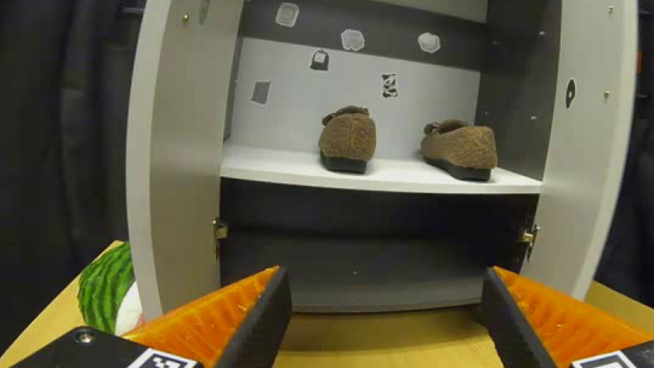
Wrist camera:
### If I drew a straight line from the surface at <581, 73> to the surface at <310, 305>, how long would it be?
Approximately 48.9 cm

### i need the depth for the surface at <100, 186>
Approximately 75.5 cm

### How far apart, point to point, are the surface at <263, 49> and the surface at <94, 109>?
Approximately 38.7 cm

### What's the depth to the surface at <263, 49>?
Approximately 65.6 cm

